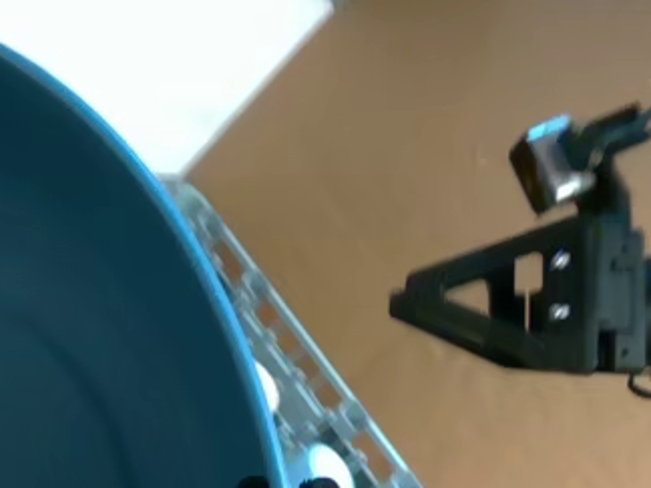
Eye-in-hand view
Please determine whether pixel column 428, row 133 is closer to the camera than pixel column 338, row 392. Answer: No.
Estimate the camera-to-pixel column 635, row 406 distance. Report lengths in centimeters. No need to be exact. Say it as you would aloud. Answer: Eighty-five centimetres.
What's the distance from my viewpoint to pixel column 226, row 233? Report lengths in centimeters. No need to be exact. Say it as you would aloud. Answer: Eighty centimetres.
